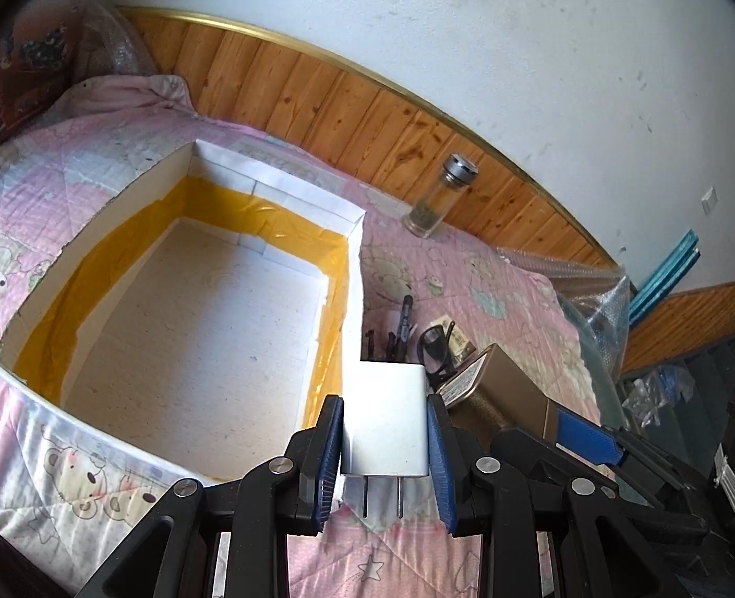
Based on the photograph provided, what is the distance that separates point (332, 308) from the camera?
0.351 m

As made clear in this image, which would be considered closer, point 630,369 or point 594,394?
point 594,394

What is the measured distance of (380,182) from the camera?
2.362ft

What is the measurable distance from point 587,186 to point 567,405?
576mm

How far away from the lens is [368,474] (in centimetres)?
9.6

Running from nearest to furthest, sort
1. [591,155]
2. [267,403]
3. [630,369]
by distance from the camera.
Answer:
[267,403] → [591,155] → [630,369]

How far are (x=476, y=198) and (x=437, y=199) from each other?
0.615 ft

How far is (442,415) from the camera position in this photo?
0.101m

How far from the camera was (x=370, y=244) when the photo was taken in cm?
54.8

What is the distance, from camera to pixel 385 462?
9.8 cm

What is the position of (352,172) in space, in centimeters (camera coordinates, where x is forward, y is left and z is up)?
(70.0, 3.5, 29.1)

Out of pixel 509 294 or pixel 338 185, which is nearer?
pixel 338 185

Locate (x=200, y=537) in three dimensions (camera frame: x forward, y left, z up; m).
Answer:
(0.053, 0.041, -0.055)

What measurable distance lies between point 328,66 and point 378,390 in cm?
65.7

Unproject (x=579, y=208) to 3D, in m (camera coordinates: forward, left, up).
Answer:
(0.734, -0.587, 0.265)

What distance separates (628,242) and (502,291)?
57.7 cm

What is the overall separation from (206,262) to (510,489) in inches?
14.84

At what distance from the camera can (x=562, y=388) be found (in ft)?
1.905

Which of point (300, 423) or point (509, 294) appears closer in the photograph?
point (300, 423)

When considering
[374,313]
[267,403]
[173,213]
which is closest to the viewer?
[267,403]

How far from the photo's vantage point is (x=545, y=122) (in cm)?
58.5

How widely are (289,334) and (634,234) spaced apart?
3.505ft

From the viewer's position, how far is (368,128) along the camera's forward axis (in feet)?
2.059
